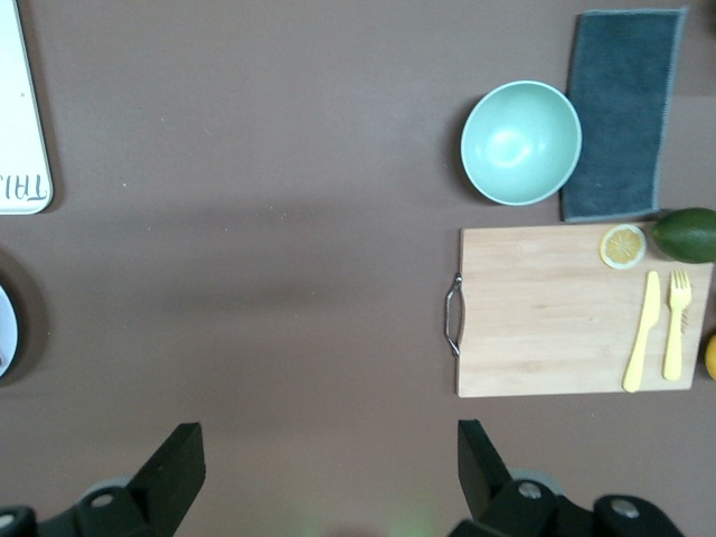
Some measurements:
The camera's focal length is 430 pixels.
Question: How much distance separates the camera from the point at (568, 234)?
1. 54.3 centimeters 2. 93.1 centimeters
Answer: 1

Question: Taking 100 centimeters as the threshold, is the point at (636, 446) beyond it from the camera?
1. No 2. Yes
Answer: 1

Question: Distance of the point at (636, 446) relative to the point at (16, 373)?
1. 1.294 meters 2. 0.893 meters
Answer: 2

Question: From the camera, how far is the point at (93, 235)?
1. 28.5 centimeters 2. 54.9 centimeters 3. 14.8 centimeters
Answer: 2

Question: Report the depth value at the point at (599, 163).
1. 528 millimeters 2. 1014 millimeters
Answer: 1

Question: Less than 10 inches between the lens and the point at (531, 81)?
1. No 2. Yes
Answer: 1

